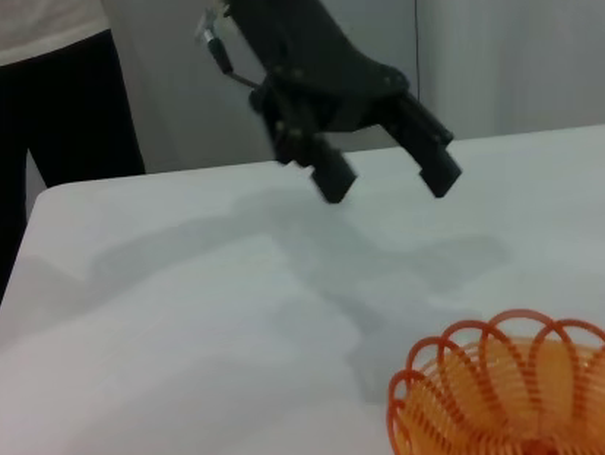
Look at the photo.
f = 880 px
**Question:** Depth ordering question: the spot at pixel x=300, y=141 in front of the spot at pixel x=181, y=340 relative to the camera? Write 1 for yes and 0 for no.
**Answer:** 1

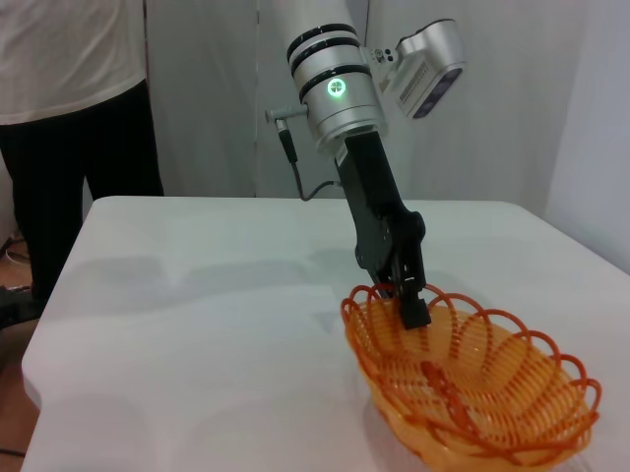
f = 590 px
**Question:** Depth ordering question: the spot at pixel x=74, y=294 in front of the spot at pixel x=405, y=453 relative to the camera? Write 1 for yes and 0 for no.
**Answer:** 0

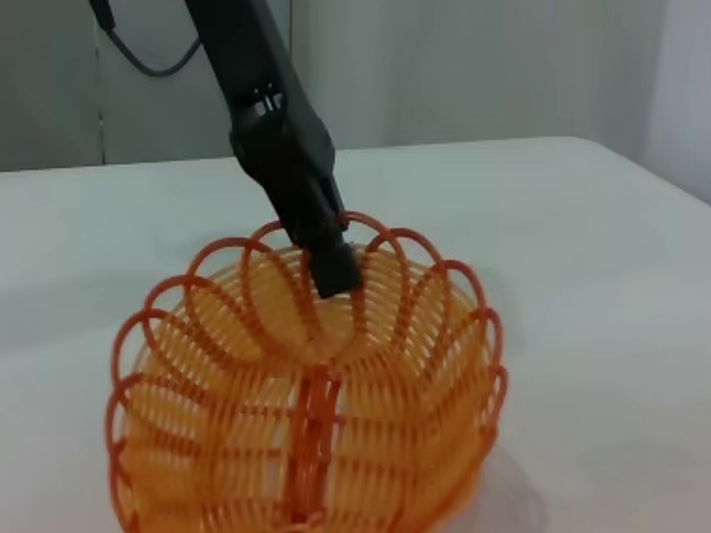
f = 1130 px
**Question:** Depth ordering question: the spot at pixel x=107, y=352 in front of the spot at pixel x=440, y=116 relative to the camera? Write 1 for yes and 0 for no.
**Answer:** 1

